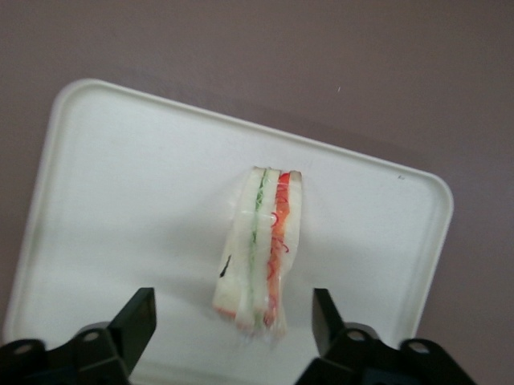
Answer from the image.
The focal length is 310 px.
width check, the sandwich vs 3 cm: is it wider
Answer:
Yes.
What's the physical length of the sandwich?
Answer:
~14.6 cm.
